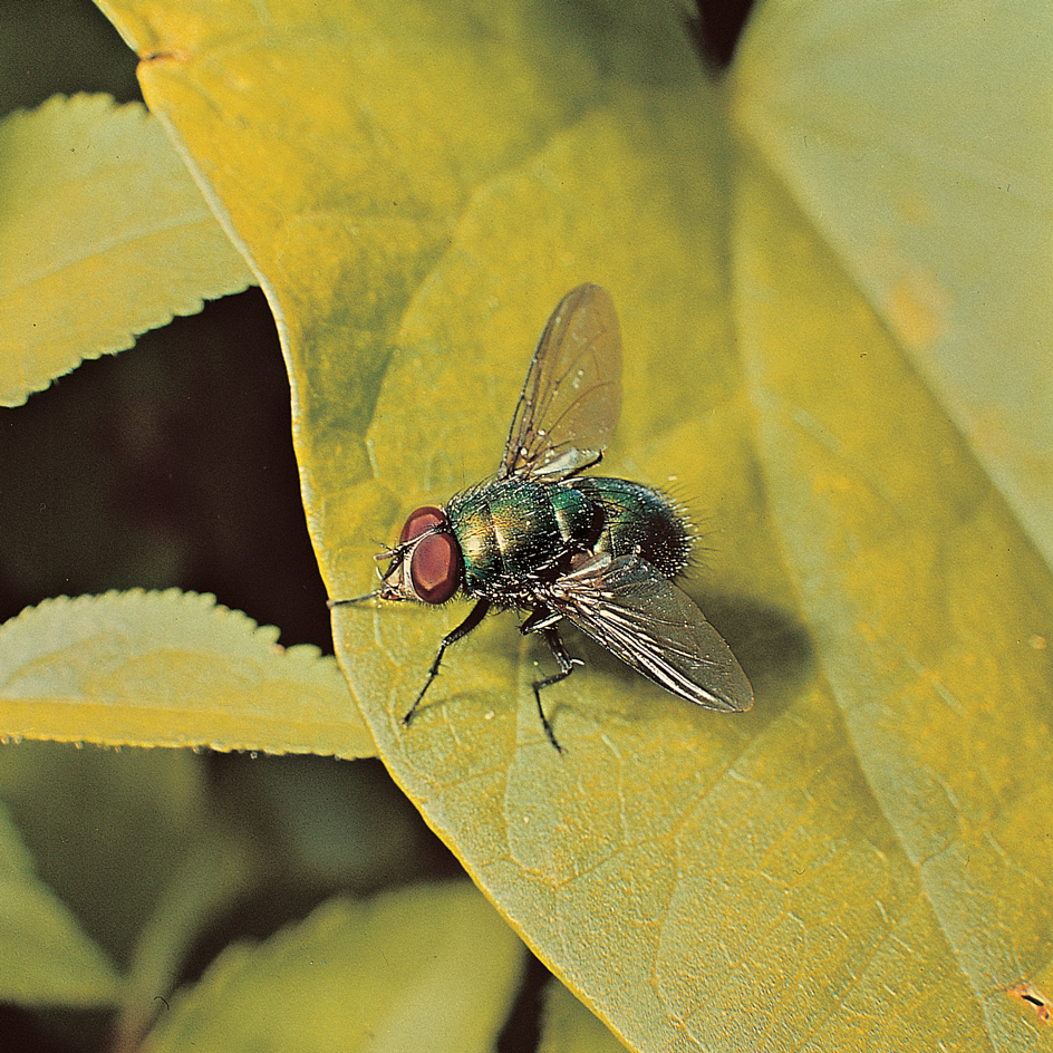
Q1. Do you know how wide the greenbottle fly at (568, 532) is? A rough figure will do.
A1. about 0.01 m

